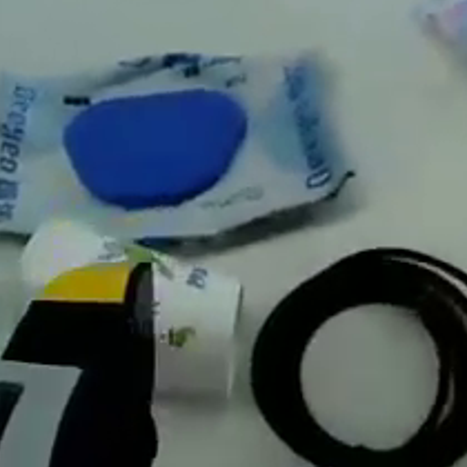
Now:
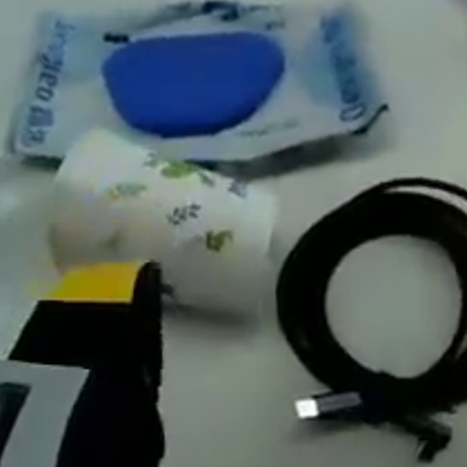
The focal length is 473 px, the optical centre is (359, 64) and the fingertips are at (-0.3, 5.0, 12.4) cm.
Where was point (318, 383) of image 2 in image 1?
[297, 458]
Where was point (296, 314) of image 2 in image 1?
[271, 391]
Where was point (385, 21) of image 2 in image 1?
[355, 65]
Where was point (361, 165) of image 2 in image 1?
[331, 232]
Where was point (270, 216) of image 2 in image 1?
[231, 305]
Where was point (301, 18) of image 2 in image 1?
[263, 72]
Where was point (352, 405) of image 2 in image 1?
out of view
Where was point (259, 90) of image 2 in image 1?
[221, 155]
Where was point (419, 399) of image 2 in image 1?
out of view
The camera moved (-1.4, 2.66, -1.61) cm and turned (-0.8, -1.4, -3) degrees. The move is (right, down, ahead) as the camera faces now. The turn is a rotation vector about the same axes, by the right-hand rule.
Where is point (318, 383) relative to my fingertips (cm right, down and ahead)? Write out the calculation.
Match in image 1: (297, 458)
Lens distortion: too large to triangulate
Estimated depth ≈ 16.5 cm
Right of the camera ≈ -1.7 cm
Down from the camera ≈ 13.4 cm
Offset = (right, down, depth) - fingertips = (-1.7, 13.4, 16.5) - (-0.3, 5.0, 12.4) = (-1.4, 8.4, 4.1) cm
Is that point where the fingertips would close? no
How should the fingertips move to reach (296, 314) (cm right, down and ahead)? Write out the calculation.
Match in image 1: (271, 391)
Lens distortion: too large to triangulate
Estimated depth ≈ 17.9 cm
Right of the camera ≈ -2.7 cm
Down from the camera ≈ 10.6 cm
Offset = (right, down, depth) - fingertips = (-2.7, 10.6, 17.9) - (-0.3, 5.0, 12.4) = (-2.4, 5.6, 5.5) cm
Is that point where the fingertips would close? no
